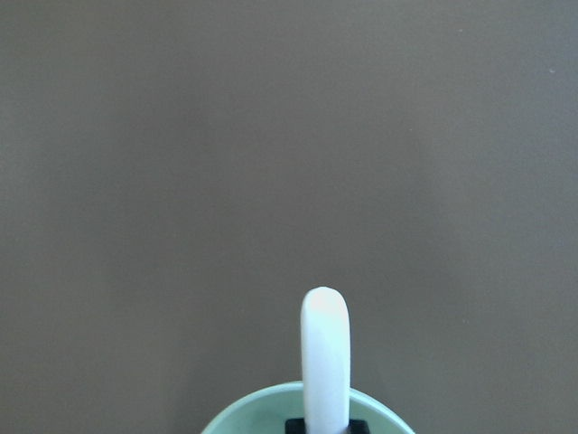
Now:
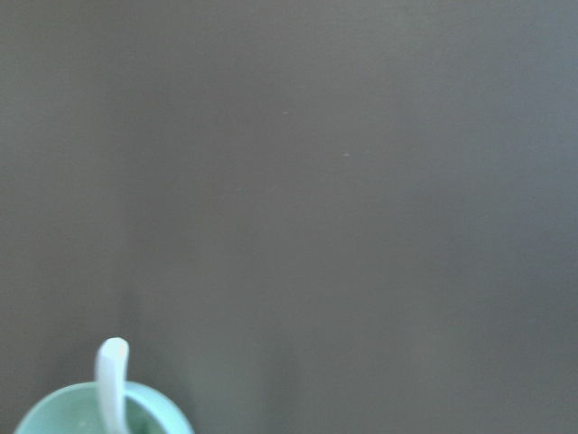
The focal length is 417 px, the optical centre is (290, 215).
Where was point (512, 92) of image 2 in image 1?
out of view
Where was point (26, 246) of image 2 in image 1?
[139, 230]
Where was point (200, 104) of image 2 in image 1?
[350, 33]
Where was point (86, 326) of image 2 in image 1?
[228, 321]
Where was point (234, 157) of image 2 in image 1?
[403, 91]
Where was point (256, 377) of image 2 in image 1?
[470, 363]
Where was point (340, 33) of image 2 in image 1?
out of view
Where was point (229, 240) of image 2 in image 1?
[410, 194]
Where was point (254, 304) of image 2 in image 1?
[454, 270]
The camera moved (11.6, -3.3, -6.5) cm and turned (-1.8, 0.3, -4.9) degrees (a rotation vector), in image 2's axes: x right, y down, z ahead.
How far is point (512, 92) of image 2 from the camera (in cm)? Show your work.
Match in image 1: out of view, so can't triangulate
Estimated depth ≈ 28.1 cm
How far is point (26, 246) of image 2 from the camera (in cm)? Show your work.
Match in image 1: (139, 230)
Lens distortion: small
Corrected for the turn = (139, 230) rotated by (1.8, -0.3, 4.9) degrees = (136, 204)
Parallax in x = 136 − 26 = 110 px
Pixels from centre = 136 − 290 = -154 px
Depth = (focal length × move right − pixels from centre × move ahead) / parallax = (417 × 11.6 − (-154) × (-6.5)) / 110 = (4837.2 − 1001) / 110 = 3836.2 / 110 = 34.9 cm
